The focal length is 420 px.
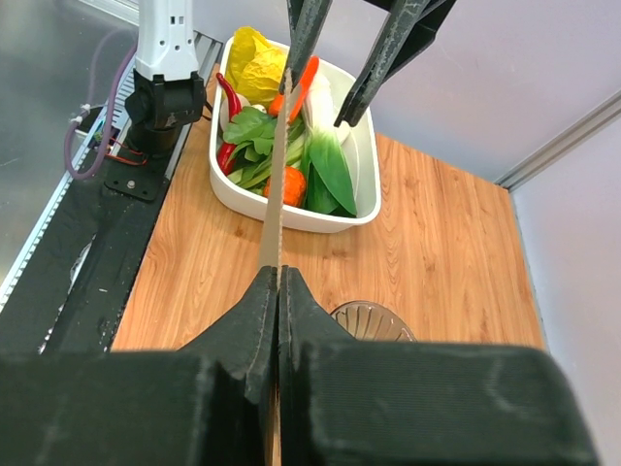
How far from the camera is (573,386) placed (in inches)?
28.93

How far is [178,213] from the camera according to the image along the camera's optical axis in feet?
1.887

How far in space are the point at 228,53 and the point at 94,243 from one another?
0.372 meters

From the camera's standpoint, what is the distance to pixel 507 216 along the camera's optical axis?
939mm

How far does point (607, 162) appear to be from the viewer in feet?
2.694

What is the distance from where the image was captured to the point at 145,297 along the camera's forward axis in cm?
49.8

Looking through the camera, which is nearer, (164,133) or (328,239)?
(164,133)

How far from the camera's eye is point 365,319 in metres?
0.402

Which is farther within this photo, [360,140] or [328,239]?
[360,140]

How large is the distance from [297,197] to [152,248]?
210 mm

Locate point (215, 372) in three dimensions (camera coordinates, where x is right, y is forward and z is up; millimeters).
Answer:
(-9, 39, -13)

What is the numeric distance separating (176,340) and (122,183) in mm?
226

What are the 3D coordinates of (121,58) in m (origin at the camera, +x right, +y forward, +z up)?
(-0.314, 0.664, 0.289)

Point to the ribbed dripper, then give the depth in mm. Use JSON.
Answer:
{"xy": [371, 320], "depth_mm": 404}

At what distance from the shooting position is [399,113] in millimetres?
895

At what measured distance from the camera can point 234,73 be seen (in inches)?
25.72

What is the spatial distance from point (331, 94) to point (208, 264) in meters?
0.428

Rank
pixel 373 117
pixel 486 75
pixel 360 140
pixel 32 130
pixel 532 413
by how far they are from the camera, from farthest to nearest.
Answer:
pixel 373 117
pixel 486 75
pixel 360 140
pixel 32 130
pixel 532 413
